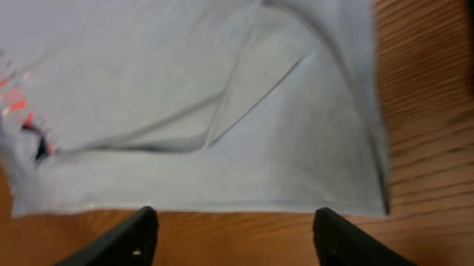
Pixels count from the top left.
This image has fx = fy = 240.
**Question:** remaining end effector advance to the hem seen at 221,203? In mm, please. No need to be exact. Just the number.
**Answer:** 128

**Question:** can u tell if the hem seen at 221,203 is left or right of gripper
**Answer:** left

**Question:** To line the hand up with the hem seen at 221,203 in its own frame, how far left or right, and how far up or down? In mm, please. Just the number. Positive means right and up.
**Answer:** -15, -103

